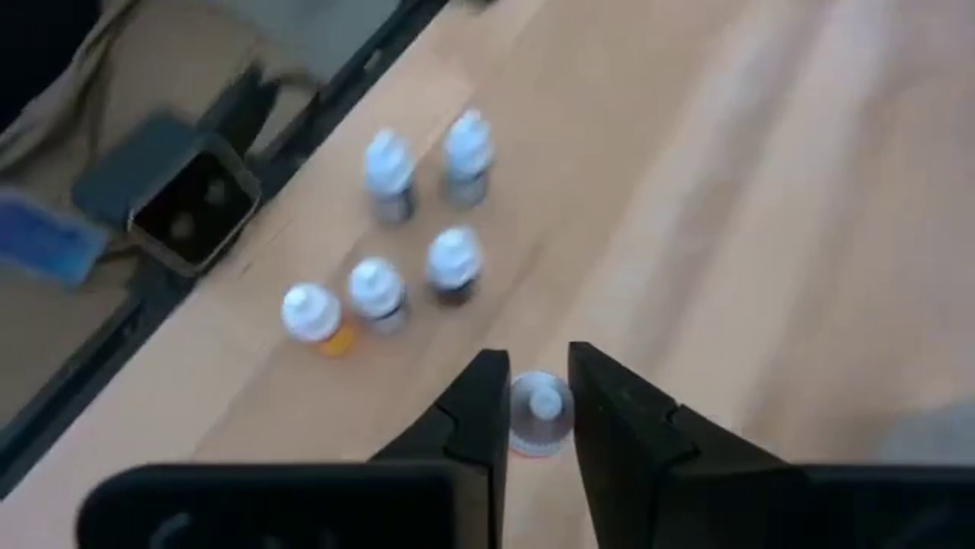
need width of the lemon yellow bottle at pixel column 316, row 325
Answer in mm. 19
